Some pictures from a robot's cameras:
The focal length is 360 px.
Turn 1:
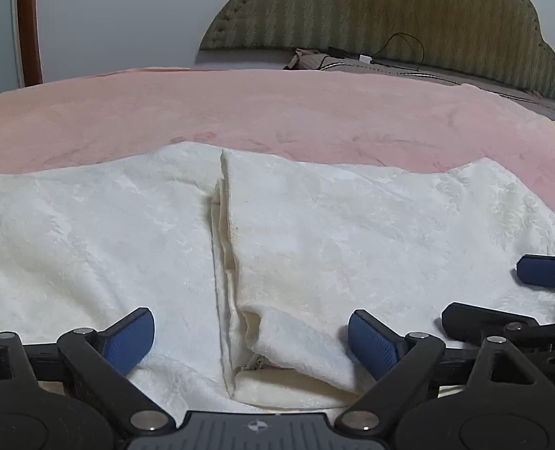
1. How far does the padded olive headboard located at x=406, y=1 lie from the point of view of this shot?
5 feet
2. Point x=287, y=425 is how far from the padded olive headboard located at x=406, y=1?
6 feet
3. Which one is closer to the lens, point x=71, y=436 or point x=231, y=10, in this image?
point x=71, y=436
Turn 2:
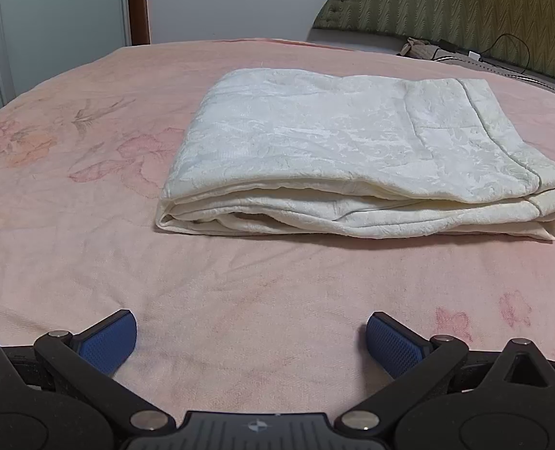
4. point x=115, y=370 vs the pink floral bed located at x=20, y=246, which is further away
the pink floral bed located at x=20, y=246
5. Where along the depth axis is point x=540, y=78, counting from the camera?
5 feet
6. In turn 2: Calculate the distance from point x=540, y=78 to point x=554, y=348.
6 feet
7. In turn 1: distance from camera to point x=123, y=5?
4 feet
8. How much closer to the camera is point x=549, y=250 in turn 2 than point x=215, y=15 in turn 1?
4 feet
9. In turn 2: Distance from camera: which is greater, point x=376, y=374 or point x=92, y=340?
point x=376, y=374
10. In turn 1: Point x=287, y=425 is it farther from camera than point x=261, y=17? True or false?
false
